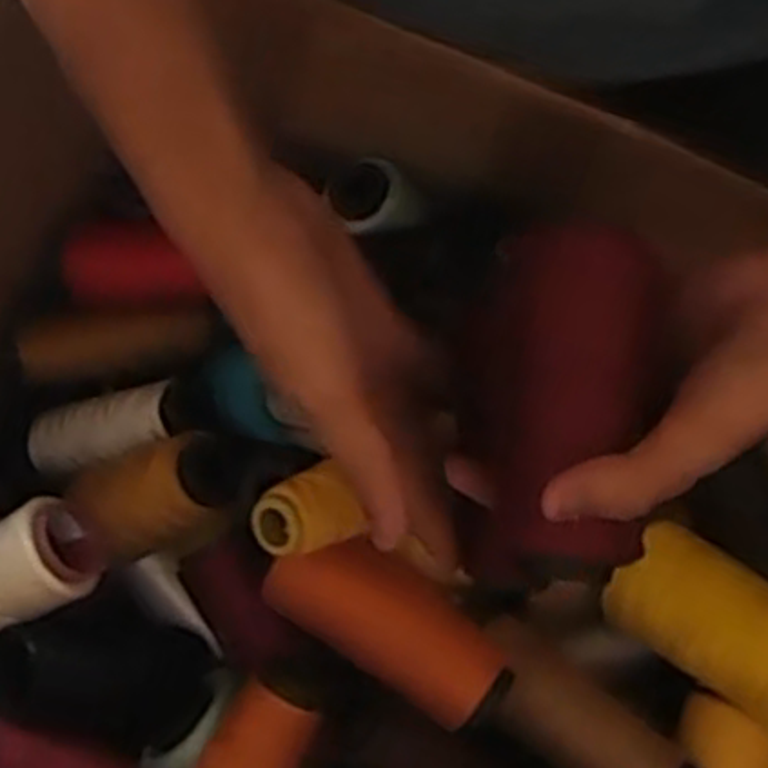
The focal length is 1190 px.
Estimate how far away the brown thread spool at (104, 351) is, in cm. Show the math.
Edges: (16, 351), (210, 338)
True span ~ 9.7 cm
Apparent span = sqrt((210 - 16)**2 + (351 - 338)**2) = 194 px
Distance from the camera = focal length * true span / apparent span = 1190 * 9.7 / 194 = 59.5 cm
